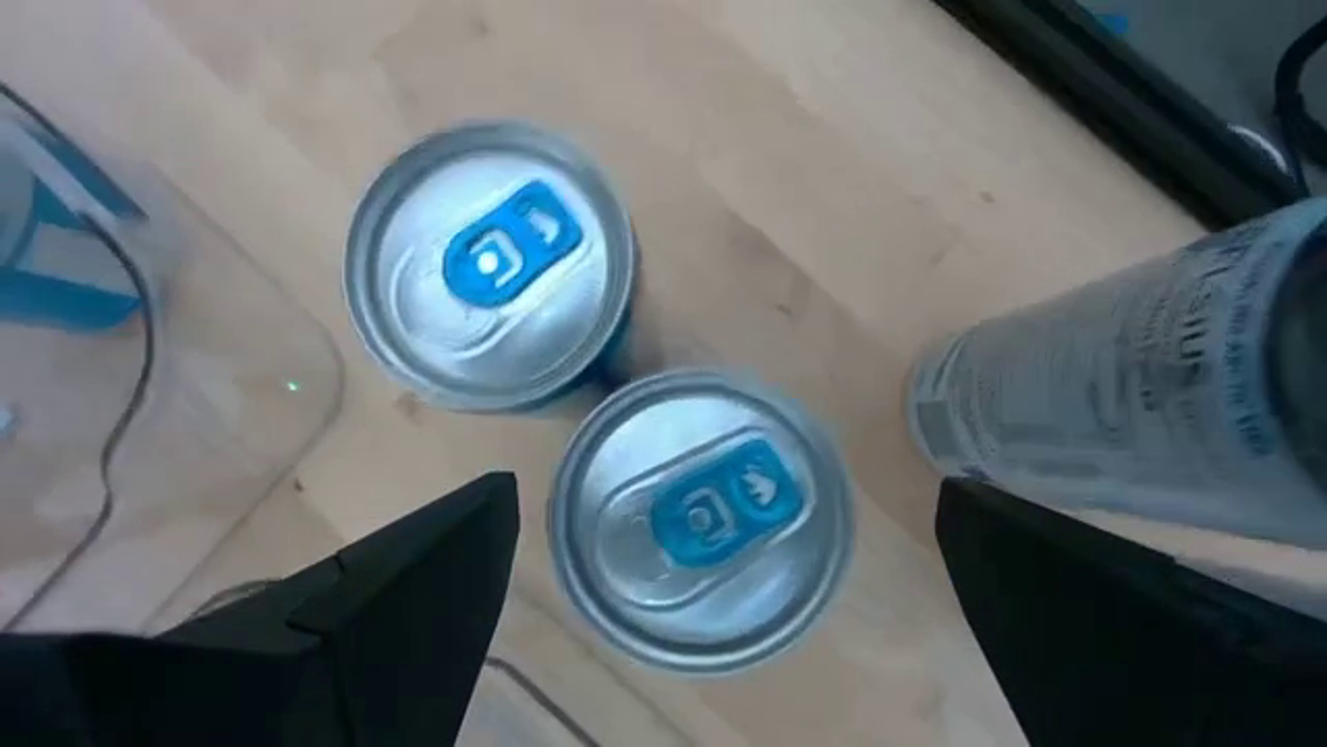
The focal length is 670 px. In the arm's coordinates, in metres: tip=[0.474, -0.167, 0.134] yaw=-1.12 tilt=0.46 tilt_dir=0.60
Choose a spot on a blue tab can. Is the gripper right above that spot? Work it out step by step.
Blue tab can: pixel (490, 247)
Spot straight below the gripper: (730, 489)
Error right in the picture ~ -0.041 m
Error up in the picture ~ 0.041 m
Picture right, in the arm's axes = (cos(yaw), sin(yaw)) = (cos(-1.12), sin(-1.12)) = (0.436, -0.900)
Picture up, in the arm's axes = (-sin(yaw), cos(yaw)) = (0.900, 0.436)
Move = error right * picture right + error up * picture up = -0.041 * (0.436, -0.900) + 0.041 * (0.900, 0.436) = (0.019, 0.055) m
Goal = tip + move = (0.474, -0.167) + (0.019, 0.055) = (0.493, -0.112) m
Distance to move = sqrt(0.019**2 + 0.055**2) = 0.058 m
Lined up (within 0.02 m)? 0.058 >= 0.02, so no
